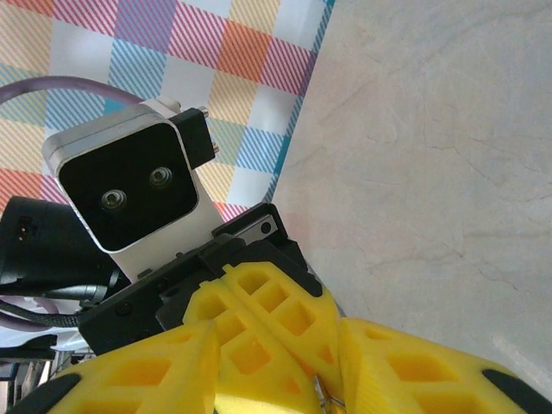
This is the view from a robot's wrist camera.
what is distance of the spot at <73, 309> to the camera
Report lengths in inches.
8.2 inches
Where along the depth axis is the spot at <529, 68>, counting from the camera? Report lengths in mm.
269 millimetres
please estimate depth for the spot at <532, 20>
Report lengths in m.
0.272 metres
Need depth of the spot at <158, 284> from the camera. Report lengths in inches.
5.4 inches
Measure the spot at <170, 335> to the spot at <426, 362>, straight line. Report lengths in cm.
5.7 centimetres
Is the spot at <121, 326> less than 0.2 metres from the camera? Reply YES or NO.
YES
